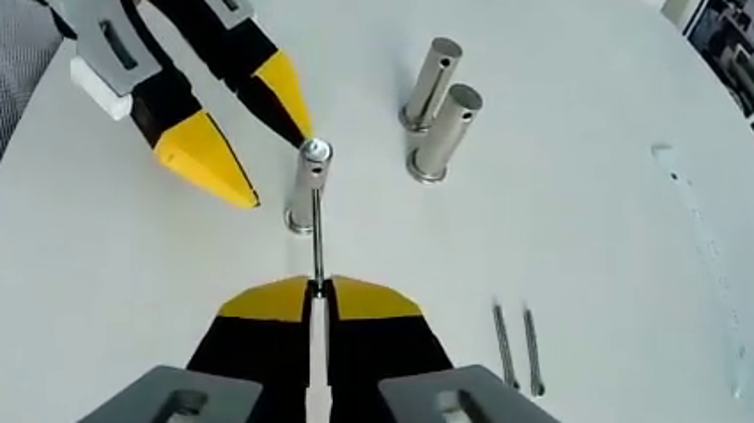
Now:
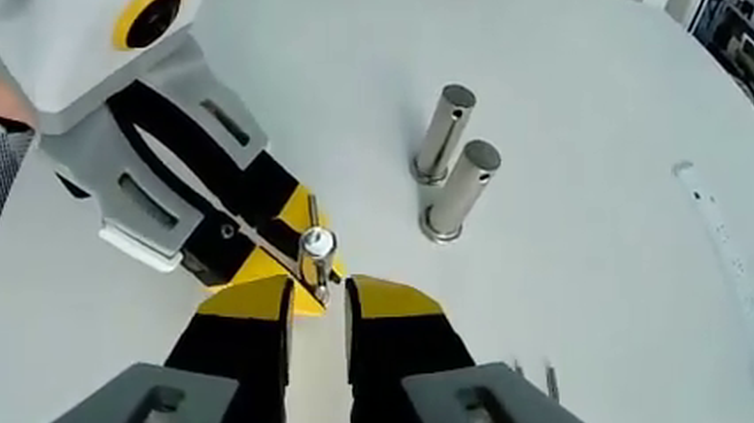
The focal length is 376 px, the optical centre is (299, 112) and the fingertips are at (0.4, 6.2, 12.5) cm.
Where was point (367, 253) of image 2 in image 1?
[357, 187]
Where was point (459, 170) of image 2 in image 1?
[444, 112]
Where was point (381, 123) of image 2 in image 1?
[374, 75]
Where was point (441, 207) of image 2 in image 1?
[427, 150]
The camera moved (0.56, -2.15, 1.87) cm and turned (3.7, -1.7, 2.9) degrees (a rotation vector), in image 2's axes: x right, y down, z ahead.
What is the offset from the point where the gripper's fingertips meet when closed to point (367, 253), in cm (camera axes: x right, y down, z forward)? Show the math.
Match in image 1: (357, 187)
Lens distortion: too large to triangulate
Depth by eye ~ 19.3 cm
Right of the camera ~ 3.7 cm
Down from the camera ~ 7.8 cm
Offset = (right, down, depth) - fingertips = (3.7, 7.8, 19.3) - (0.4, 6.2, 12.5) = (3.3, 1.6, 6.8) cm
Between the fingers? no
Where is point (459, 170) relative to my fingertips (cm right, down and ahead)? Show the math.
Match in image 1: (444, 112)
Lens distortion: too large to triangulate
Depth by eye ~ 16.8 cm
Right of the camera ~ 7.7 cm
Down from the camera ~ 2.8 cm
Offset = (right, down, depth) - fingertips = (7.7, 2.8, 16.8) - (0.4, 6.2, 12.5) = (7.3, -3.4, 4.3) cm
Between the fingers? no
